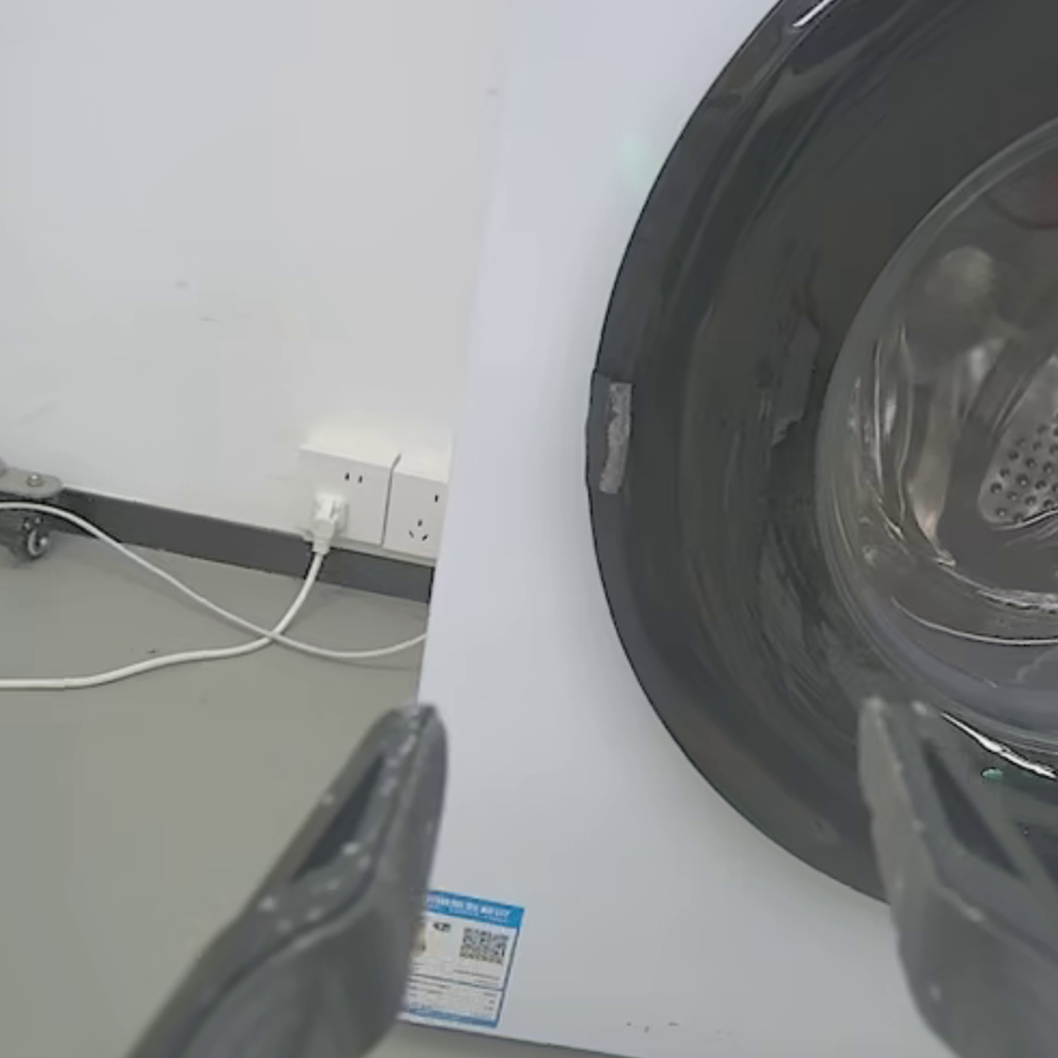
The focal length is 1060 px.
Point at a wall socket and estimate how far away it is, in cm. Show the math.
Pixel: (401, 539)
Edge pixels: (408, 555), (428, 452)
Apparent span = sqrt((428 - 408)^2 + (555 - 452)^2) = 105 px
Physical span: about 12.0 cm
Depth = focal length * physical span / apparent span = 1060 * 12.0 / 105 = 121.1 cm
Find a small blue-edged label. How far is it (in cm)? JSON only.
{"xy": [460, 975], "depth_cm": 66.9}
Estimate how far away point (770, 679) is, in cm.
50.9
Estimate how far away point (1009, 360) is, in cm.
48.7
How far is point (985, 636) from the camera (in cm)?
54.9
